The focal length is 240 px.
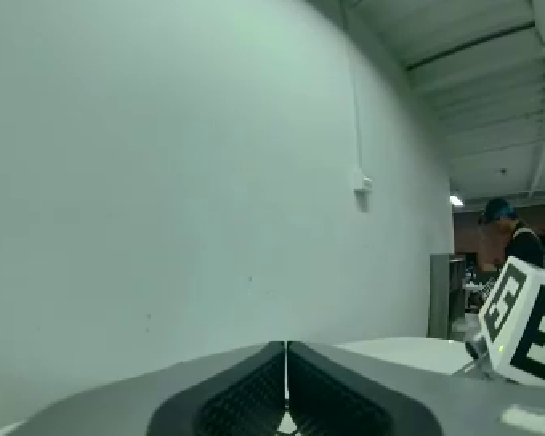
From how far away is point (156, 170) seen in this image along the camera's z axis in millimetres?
479

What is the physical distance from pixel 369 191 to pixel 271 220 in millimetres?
541

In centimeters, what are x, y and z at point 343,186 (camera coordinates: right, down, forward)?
(27.5, -12.2, 90.5)

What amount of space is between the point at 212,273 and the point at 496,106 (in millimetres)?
3248

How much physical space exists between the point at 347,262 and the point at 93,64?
37.25 inches

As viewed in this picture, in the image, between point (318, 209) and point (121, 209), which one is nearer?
point (121, 209)

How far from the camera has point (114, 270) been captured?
408 millimetres

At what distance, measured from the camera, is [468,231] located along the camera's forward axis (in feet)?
14.156

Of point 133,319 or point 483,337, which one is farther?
point 133,319

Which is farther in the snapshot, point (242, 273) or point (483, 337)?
point (242, 273)

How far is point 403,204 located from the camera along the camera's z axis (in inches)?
50.43

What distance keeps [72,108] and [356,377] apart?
58.4 cm

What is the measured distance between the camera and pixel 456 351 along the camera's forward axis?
1.781ft

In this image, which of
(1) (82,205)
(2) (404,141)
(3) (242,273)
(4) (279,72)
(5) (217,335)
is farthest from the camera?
(2) (404,141)

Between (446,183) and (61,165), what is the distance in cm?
291.9

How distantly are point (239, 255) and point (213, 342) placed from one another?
8.45 inches

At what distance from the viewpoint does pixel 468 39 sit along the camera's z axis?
128.8cm

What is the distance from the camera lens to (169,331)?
455 millimetres

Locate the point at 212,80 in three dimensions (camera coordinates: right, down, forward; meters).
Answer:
(-0.161, -0.362, 0.583)

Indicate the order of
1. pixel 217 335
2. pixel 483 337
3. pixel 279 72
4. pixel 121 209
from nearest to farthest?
pixel 483 337, pixel 121 209, pixel 217 335, pixel 279 72

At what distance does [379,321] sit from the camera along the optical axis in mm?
992

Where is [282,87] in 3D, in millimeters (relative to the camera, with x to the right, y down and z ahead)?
(32, -437, 749)

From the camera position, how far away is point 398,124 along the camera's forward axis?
55.41 inches
